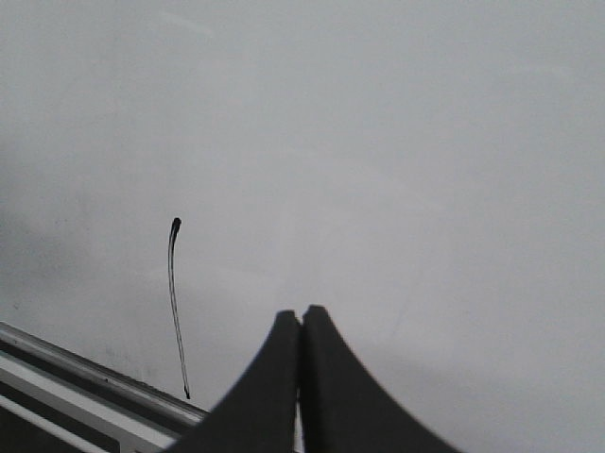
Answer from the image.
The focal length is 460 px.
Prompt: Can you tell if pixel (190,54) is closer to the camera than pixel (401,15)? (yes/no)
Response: No

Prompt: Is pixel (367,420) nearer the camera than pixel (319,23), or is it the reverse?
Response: pixel (367,420)

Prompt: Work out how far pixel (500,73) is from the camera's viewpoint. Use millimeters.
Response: 227

